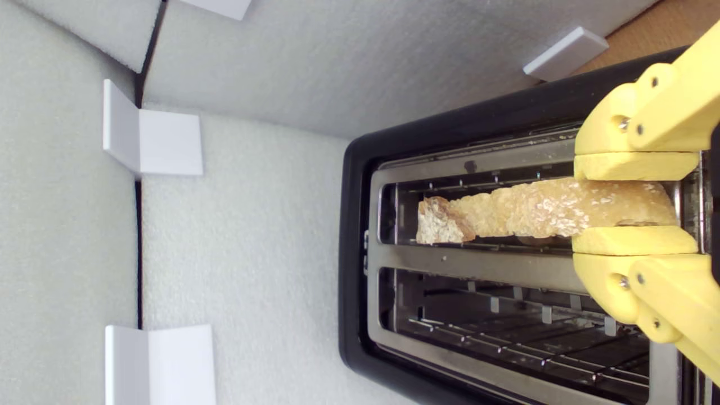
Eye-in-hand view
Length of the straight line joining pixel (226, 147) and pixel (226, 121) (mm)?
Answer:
The distance is about 33 millimetres.
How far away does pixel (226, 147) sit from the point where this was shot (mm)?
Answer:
It's 455 millimetres away.
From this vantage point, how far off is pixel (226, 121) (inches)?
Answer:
I'd estimate 18.4 inches.
